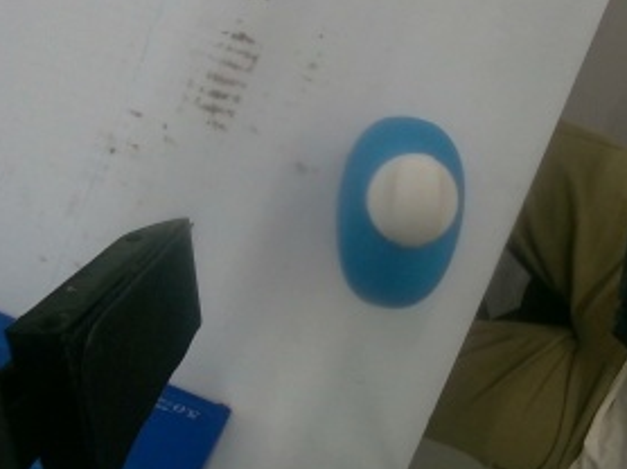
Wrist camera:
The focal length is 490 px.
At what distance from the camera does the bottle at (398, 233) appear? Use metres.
0.174 metres

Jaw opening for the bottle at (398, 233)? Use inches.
1.9 inches

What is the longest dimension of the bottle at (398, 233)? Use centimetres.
8.0 centimetres

